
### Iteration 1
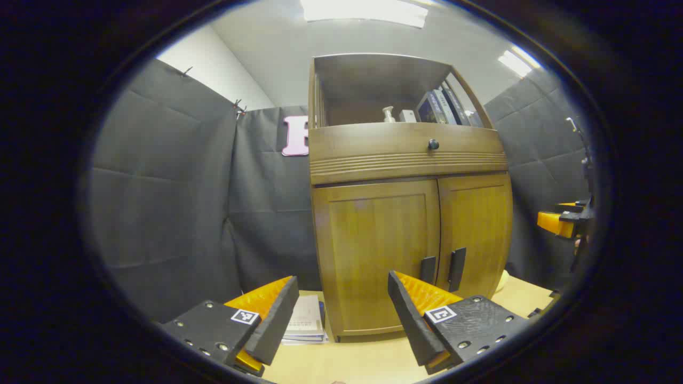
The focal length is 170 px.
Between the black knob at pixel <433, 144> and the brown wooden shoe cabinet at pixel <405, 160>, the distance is three centimetres.

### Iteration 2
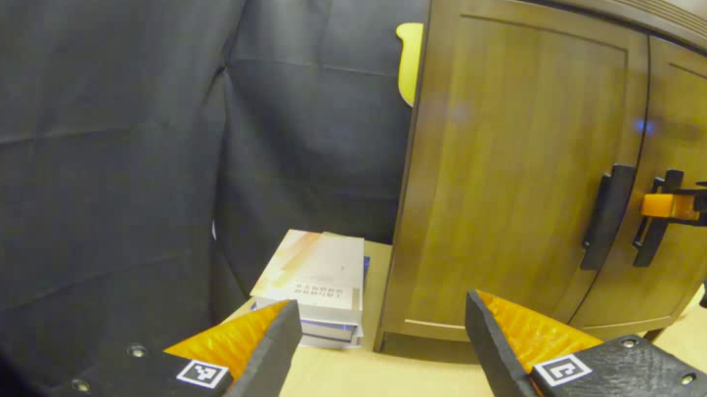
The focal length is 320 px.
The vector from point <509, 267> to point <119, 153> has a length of twenty-eight centimetres.
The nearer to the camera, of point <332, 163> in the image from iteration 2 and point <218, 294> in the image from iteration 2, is point <332, 163> in the image from iteration 2.
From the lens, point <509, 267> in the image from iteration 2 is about eleven centimetres away.
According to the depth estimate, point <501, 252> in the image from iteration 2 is eleven centimetres from the camera.
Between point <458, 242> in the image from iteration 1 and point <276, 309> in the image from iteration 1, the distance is fourteen centimetres.
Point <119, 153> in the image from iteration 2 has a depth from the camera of twenty centimetres.
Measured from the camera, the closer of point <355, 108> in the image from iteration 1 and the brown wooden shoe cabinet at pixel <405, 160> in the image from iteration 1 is the brown wooden shoe cabinet at pixel <405, 160> in the image from iteration 1.
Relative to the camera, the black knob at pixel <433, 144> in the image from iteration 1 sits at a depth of eleven centimetres.
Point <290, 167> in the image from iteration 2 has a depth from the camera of twenty-eight centimetres.
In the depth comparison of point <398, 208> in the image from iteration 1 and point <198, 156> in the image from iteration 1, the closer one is point <398, 208> in the image from iteration 1.
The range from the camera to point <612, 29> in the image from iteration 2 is seven centimetres.
